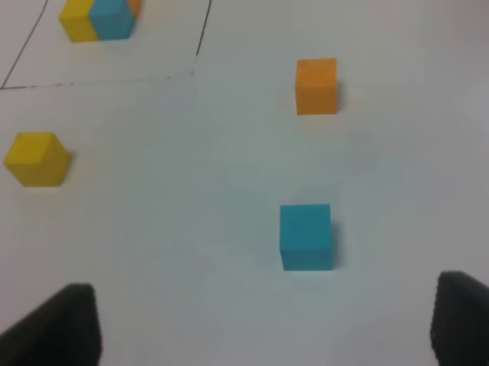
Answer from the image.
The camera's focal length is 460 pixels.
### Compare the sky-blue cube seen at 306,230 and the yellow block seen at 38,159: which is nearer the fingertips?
The sky-blue cube.

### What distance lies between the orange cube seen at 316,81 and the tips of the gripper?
0.369 m.

